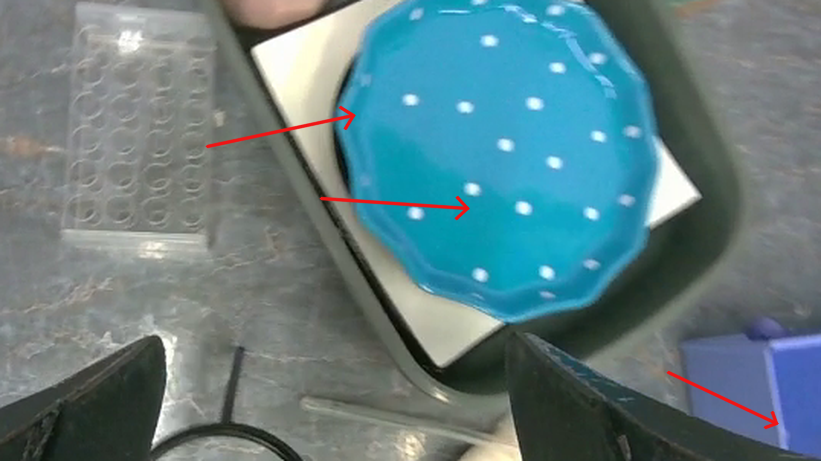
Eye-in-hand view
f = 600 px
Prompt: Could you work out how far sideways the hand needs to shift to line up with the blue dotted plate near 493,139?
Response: Right: 3.5 inches.

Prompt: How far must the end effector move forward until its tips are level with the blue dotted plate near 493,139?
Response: 7.8 inches.

